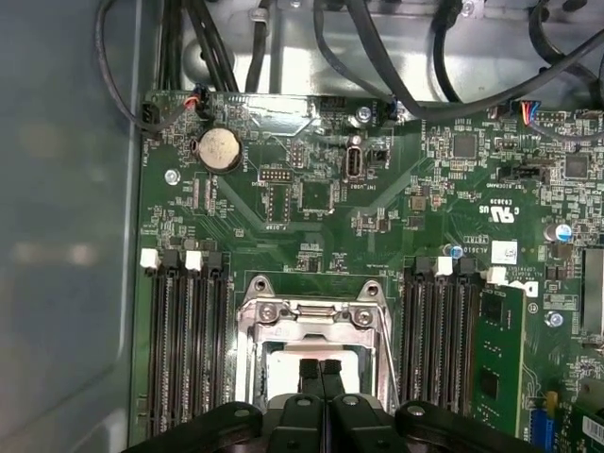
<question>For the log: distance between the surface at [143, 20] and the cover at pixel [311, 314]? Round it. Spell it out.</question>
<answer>seventeen centimetres</answer>
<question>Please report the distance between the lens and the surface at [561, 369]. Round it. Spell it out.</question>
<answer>nineteen centimetres</answer>
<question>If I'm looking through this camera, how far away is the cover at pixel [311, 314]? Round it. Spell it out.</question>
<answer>eighteen centimetres</answer>
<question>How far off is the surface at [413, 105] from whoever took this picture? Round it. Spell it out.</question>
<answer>seventeen centimetres</answer>
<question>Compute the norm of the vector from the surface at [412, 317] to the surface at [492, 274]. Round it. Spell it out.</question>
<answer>four centimetres</answer>
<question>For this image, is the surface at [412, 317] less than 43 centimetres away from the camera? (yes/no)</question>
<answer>yes</answer>
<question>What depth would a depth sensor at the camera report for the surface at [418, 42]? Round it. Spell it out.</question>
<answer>twenty centimetres</answer>
